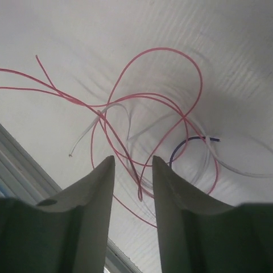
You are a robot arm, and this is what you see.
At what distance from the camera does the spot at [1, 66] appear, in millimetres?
254 millimetres
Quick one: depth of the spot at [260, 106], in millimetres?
137 millimetres
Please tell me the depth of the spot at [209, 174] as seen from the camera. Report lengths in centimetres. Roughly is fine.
16 centimetres
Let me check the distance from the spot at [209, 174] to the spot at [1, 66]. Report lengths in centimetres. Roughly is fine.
25 centimetres
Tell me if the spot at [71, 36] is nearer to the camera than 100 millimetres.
nope
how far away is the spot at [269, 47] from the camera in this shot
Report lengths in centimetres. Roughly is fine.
13 centimetres
